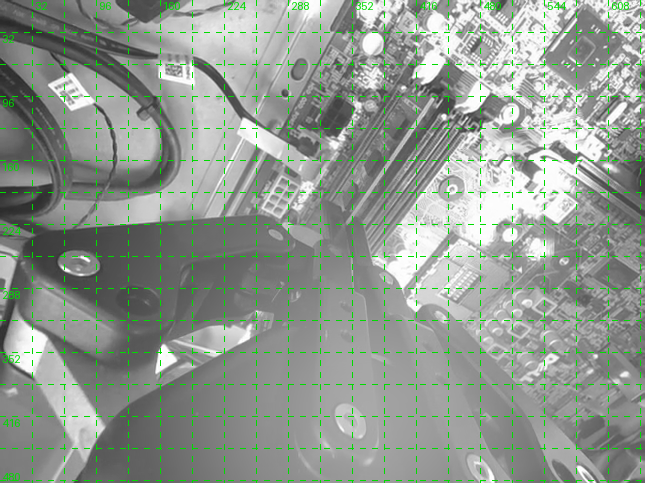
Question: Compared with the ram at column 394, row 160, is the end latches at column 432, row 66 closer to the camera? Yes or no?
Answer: yes

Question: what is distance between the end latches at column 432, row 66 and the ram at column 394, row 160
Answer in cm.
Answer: 4 centimeters

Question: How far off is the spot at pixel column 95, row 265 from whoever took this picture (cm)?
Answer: 7 centimeters

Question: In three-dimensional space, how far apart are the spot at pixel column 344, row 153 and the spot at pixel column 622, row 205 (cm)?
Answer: 13 centimeters

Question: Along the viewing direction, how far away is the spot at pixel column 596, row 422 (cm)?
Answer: 23 centimeters

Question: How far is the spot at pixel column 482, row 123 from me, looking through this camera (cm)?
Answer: 15 centimeters

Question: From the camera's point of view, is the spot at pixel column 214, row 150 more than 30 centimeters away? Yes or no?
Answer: no

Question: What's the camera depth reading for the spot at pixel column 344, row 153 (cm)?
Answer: 17 centimeters

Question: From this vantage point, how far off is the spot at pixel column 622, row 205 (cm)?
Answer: 18 centimeters

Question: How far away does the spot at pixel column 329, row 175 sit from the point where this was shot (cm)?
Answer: 18 centimeters

